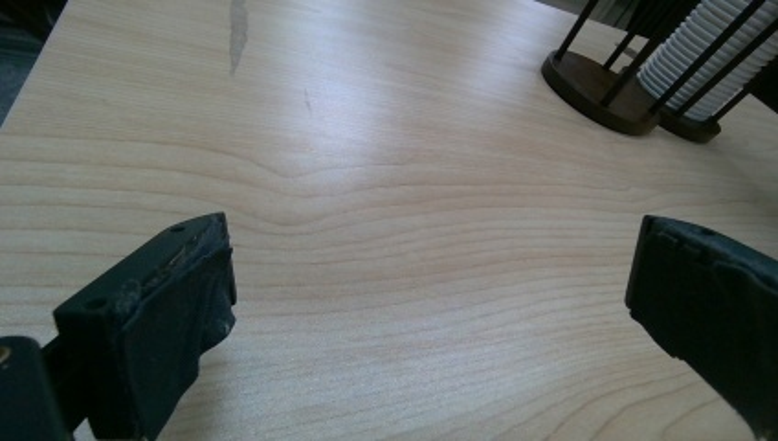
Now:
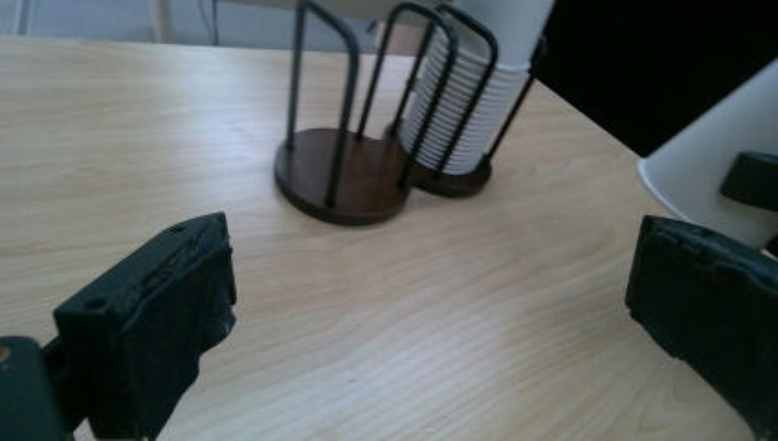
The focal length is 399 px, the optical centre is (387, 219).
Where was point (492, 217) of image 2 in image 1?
[722, 164]
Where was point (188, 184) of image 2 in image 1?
[486, 62]
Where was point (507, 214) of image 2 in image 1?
[735, 165]
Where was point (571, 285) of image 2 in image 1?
out of view
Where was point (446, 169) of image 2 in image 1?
[686, 111]
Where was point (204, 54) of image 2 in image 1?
out of view
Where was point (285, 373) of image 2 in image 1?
[604, 206]
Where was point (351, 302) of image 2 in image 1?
[633, 180]
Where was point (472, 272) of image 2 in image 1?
[719, 195]
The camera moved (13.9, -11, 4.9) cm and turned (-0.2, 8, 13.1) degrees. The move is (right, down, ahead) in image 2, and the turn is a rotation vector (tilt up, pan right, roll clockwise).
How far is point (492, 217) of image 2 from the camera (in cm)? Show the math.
Same point in image 1: (722, 164)
Lens distortion: small
Corrected for the turn = (722, 164) rotated by (0.2, -8, -13.1) degrees = (619, 106)
Disparity in x = 619 − 492 = 127 px
Pixels from centre = 619 − 387 = 232 px
Depth = (focal length × move right − pixels from centre × move ahead) ÷ disparity = (399 × 13.9 − 232 × 4.9) ÷ 127 = (5546.1 − 1136.8) ÷ 127 = 4409.3 ÷ 127 = 34.7 cm
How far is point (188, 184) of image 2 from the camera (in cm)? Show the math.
Same point in image 1: (486, 62)
Lens distortion: small
Corrected for the turn = (486, 62) rotated by (0.2, -8, -13.1) degrees = (392, 51)
Disparity in x = 392 − 188 = 204 px
Pixels from centre = 392 − 387 = 5 px
Depth = (focal length × move right − pixels from centre × move ahead) ÷ disparity = (399 × 13.9 − 5 × 4.9) ÷ 204 = (5546.1 − 24.5) ÷ 204 = 5521.6 ÷ 204 = 27.1 cm
